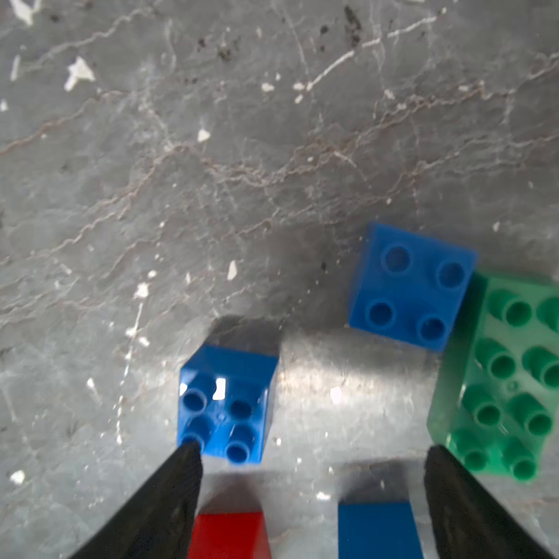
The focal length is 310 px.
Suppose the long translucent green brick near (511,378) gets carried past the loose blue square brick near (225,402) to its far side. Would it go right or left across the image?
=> Left.
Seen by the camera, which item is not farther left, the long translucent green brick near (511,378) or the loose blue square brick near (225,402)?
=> The long translucent green brick.
